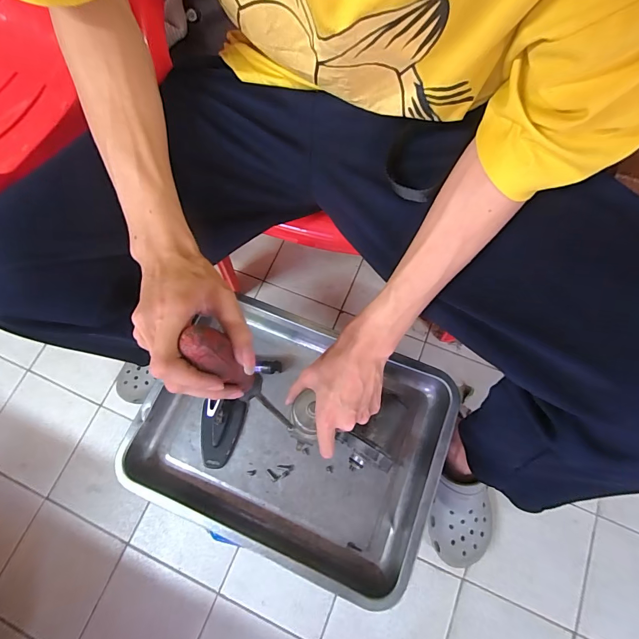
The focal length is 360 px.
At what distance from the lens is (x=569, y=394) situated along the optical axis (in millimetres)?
275

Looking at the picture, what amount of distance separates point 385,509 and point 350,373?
8.85 inches

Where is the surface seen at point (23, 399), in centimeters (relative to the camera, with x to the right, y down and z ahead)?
(-66.9, 18.1, 82.3)

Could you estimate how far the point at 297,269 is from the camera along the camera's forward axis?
892mm

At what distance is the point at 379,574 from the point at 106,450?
0.623 m

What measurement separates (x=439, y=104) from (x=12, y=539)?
3.406 ft

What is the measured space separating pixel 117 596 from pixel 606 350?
2.914 ft

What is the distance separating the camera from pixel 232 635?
0.665 m

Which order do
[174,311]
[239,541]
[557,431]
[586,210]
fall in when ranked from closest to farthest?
1. [174,311]
2. [557,431]
3. [586,210]
4. [239,541]

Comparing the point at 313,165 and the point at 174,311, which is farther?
the point at 313,165

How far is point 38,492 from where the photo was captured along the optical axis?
757 millimetres

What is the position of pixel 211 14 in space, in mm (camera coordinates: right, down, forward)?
(-228, -648, 774)

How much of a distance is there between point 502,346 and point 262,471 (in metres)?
0.355

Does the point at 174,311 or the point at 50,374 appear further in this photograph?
the point at 50,374

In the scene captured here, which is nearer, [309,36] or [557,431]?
[309,36]

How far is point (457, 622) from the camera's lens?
25.78 inches

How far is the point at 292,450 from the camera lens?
511mm

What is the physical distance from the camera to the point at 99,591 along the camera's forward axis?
0.695m

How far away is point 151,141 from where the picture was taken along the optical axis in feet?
1.043

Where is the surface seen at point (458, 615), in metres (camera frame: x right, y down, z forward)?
(0.252, 0.534, 0.658)

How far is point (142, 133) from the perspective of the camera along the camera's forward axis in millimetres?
313

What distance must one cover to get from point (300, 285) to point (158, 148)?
570 mm

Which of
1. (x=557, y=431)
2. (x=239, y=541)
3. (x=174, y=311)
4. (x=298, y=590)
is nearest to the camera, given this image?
(x=174, y=311)
